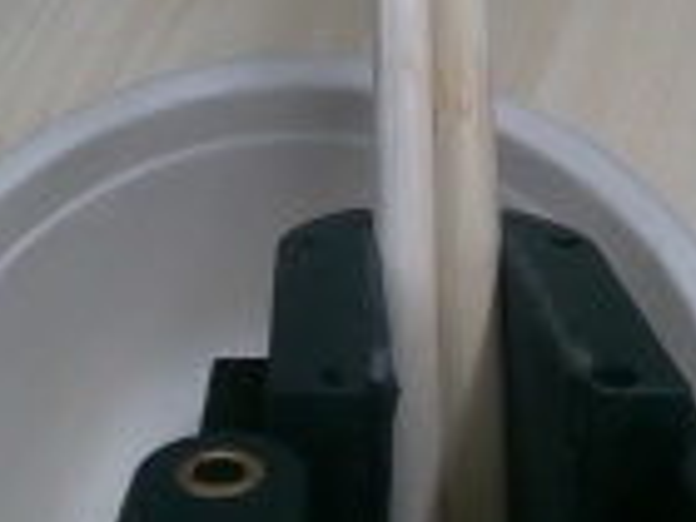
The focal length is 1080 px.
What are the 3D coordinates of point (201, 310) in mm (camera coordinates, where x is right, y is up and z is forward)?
(-25, -8, 187)

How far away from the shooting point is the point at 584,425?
0.07 metres

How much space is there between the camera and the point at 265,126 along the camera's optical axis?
0.17 meters

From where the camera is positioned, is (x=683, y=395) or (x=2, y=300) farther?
(x=2, y=300)

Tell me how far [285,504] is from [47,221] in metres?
0.11

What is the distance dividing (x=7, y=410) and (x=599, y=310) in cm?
11.3

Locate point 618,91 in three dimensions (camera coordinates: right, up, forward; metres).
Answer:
(0.053, 0.033, 0.213)

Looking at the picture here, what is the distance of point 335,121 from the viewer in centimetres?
17.0

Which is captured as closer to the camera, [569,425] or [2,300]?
[569,425]

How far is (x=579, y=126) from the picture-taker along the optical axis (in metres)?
0.21

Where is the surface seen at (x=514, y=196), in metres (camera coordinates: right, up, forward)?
(0.025, 0.010, 0.162)

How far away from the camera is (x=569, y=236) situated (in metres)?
0.10

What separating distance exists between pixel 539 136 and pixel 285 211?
45mm

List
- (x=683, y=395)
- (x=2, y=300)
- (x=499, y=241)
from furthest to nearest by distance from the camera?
(x=2, y=300) > (x=499, y=241) > (x=683, y=395)

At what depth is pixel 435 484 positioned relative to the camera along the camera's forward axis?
91 millimetres

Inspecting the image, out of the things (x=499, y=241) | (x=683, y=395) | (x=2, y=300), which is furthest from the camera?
(x=2, y=300)

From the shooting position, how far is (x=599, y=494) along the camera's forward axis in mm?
77

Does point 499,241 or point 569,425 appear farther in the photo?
point 499,241

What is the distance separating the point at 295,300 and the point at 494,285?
0.02 metres

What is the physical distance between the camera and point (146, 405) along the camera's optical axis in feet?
0.62

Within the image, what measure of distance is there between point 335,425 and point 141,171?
102 millimetres

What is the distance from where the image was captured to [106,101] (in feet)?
0.55

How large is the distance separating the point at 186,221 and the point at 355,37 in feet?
0.22
